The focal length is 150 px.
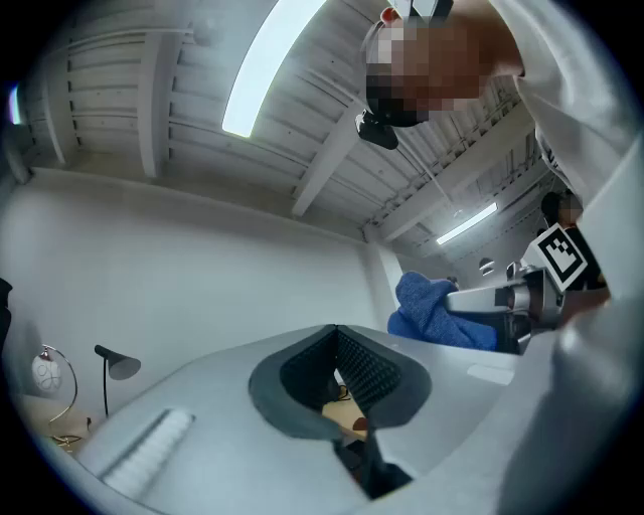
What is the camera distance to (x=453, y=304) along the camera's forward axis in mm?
129

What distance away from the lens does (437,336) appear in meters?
0.124

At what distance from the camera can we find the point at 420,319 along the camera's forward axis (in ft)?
0.477

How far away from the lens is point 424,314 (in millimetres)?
144

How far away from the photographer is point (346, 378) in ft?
0.295

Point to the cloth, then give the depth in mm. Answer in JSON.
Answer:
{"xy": [432, 312], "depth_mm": 140}
